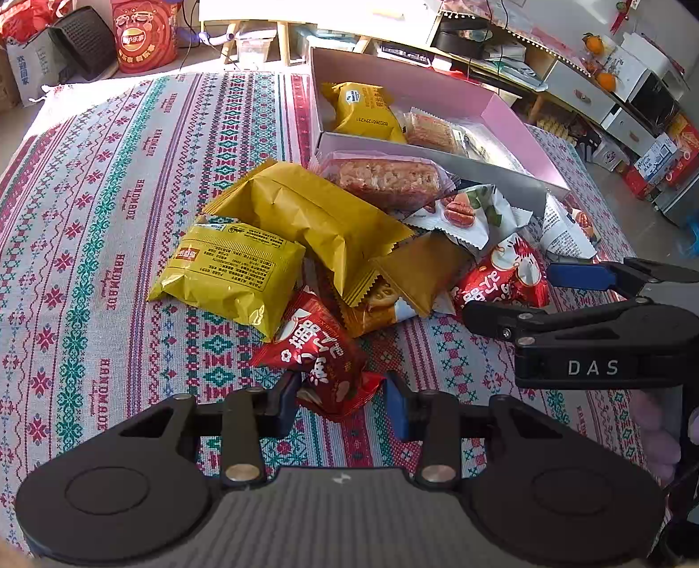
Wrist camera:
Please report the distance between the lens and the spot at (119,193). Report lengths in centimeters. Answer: 19.6 cm
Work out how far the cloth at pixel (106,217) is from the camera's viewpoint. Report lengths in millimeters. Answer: 185 mm
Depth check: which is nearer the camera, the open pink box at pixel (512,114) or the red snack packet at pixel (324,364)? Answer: The red snack packet
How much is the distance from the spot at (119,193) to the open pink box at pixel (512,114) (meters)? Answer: 0.424 m
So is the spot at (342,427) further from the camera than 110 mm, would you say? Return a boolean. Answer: True
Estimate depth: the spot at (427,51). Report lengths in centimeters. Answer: 97.4 cm
